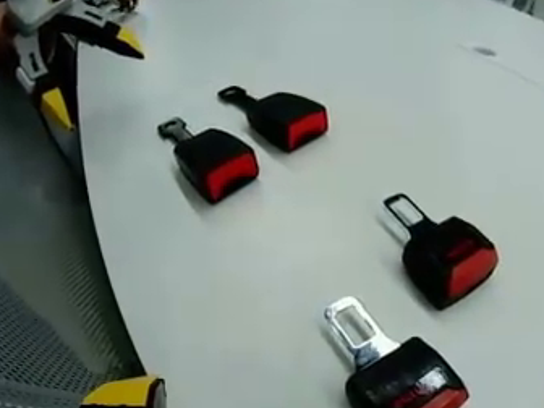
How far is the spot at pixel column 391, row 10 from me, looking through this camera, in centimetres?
64.9 cm

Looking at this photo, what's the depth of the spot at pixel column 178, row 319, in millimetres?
210 mm

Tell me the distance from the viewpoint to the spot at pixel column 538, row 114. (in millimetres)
366 mm

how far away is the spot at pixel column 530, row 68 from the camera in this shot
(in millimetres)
463 mm

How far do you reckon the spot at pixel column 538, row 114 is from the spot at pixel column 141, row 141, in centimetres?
51.9 cm

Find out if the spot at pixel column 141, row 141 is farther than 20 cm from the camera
yes

